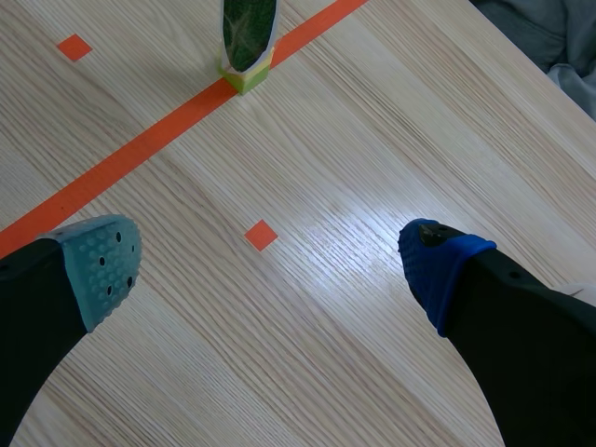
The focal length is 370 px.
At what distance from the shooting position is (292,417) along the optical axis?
26.7 cm

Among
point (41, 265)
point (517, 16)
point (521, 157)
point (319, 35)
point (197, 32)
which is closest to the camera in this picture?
point (41, 265)

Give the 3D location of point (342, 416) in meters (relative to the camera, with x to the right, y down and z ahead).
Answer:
(0.030, 0.149, 0.276)

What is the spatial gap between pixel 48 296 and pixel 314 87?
0.313 meters

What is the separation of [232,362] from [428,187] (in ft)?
0.778

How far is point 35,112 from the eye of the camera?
0.278 metres

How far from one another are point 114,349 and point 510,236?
36.4 cm

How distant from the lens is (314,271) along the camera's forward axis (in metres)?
0.301

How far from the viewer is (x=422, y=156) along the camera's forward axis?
0.360m

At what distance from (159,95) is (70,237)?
25.3 centimetres

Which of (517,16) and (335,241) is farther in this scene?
(517,16)

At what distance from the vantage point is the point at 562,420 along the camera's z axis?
65 millimetres

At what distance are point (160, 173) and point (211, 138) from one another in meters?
0.052

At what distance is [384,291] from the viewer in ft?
1.024

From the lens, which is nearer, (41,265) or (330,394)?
(41,265)

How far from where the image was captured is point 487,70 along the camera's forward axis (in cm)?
41.8

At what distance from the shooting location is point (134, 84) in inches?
11.99

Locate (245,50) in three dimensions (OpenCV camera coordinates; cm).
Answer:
(-4.4, -13.1, 27.7)

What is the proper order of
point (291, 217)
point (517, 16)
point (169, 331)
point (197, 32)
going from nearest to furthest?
point (169, 331) → point (291, 217) → point (197, 32) → point (517, 16)

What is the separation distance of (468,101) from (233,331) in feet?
1.115

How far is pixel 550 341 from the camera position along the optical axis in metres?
0.067

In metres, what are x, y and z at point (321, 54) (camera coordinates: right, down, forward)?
(0.019, -0.167, 0.363)

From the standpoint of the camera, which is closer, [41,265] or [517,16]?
[41,265]
